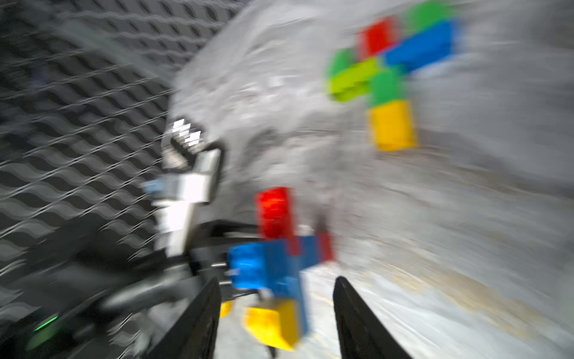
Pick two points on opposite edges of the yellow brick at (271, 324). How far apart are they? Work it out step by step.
Real span ≈ 4.5 cm
Edges: (244, 324), (296, 324)
Apparent span = 296 - 244 = 52 px
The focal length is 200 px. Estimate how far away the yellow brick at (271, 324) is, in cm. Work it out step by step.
Distance = focal length · real span / apparent span = 200 · 4.5 / 52 = 17.3 cm
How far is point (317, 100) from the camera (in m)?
0.30
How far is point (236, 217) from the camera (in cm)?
38.5
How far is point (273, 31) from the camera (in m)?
0.39
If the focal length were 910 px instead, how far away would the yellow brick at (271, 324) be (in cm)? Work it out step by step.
Distance = focal length · real span / apparent span = 910 · 4.5 / 52 = 78.8 cm
